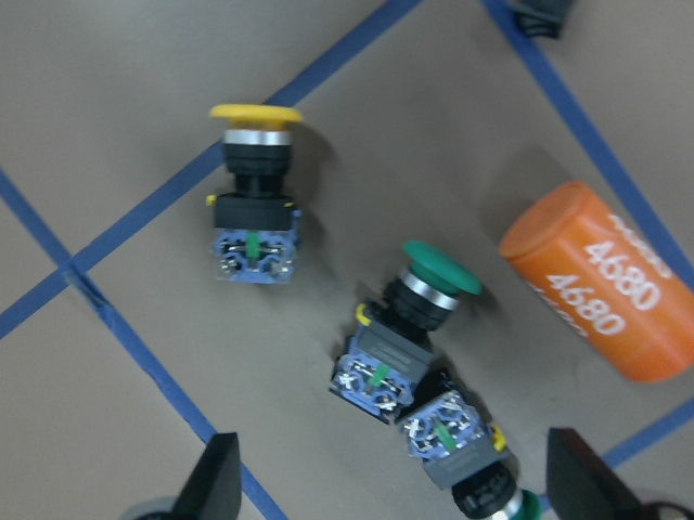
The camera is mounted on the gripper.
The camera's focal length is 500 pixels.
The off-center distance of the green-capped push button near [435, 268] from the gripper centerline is 2.3 cm to the right.
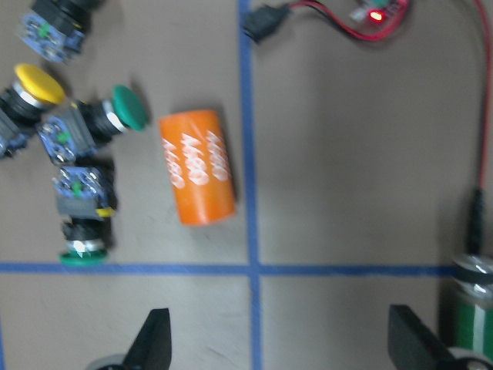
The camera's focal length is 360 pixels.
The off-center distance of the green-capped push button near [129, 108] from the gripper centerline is 10.5 cm to the left.
